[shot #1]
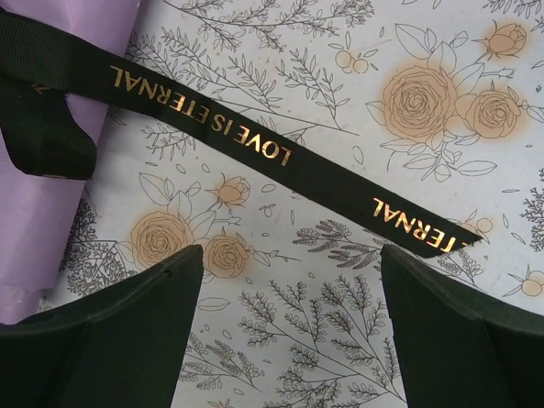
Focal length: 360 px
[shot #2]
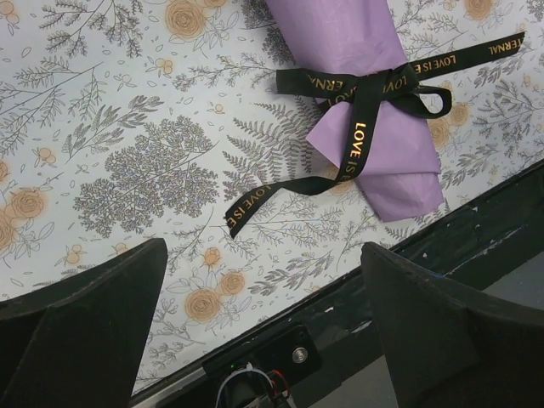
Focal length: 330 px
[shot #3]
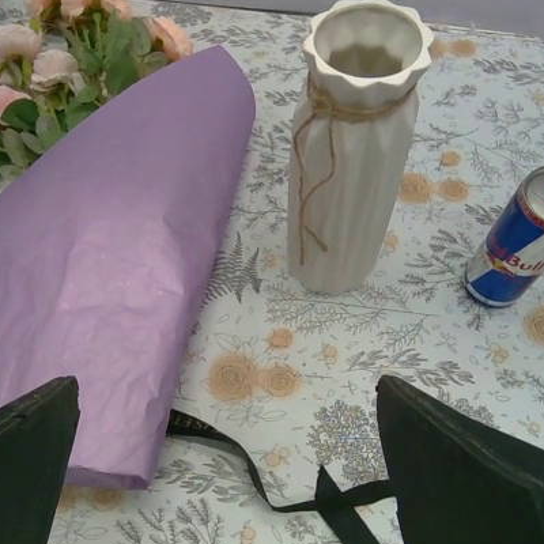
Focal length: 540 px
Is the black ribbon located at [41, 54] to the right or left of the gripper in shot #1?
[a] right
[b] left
b
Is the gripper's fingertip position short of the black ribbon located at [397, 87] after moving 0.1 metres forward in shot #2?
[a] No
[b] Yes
b
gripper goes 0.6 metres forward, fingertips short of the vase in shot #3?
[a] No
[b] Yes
a
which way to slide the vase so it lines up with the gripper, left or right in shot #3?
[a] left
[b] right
a
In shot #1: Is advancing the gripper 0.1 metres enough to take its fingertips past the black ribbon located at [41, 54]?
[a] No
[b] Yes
b
